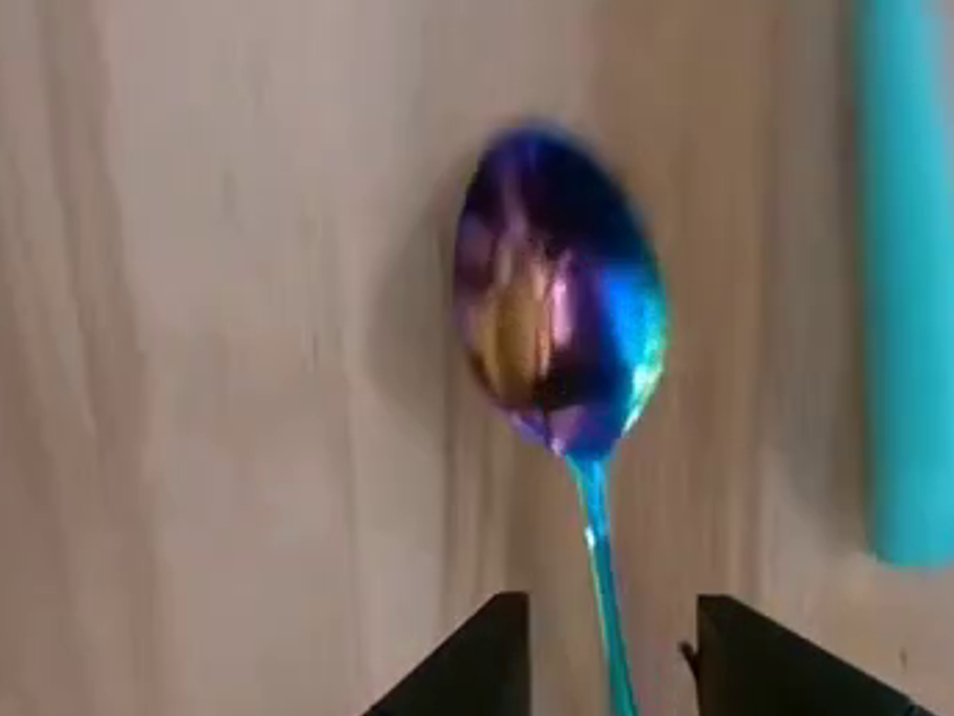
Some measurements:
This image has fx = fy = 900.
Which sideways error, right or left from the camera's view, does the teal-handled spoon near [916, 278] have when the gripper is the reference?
right
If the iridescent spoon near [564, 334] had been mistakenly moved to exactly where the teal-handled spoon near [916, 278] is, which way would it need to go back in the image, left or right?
left
